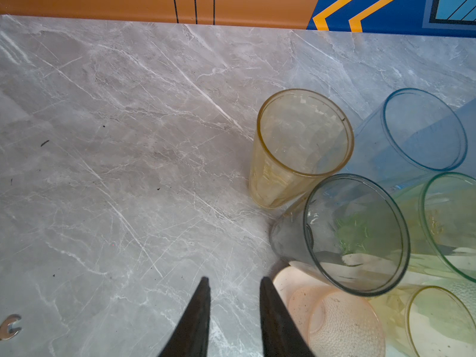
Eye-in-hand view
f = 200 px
(1) What's the vertical misalignment between the gripper heading and the small spanner, seen in the wrist cam? Answer in a sentence.
Solution: Move 0.153 m down.
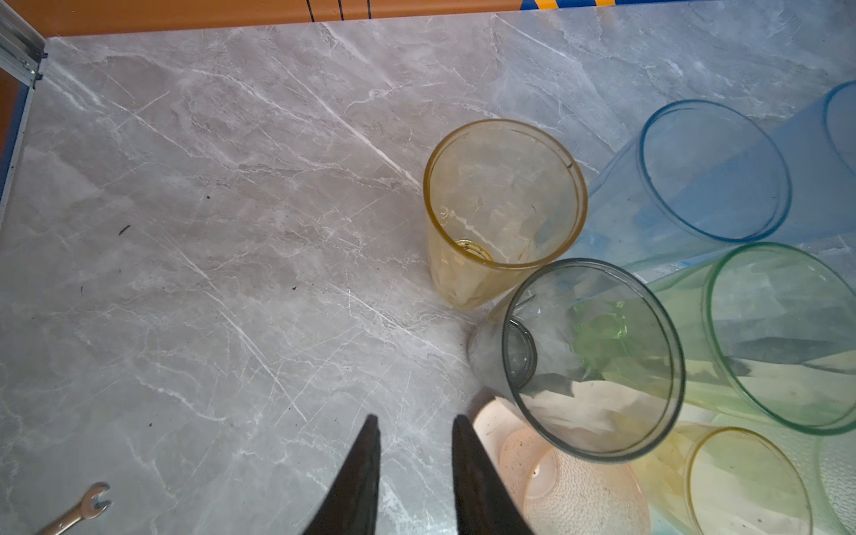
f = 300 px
(2) What's the vertical misalignment between the gripper heading and the small wrench, seen in the wrist cam? Answer in a sentence.
Solution: Move 0.171 m down.
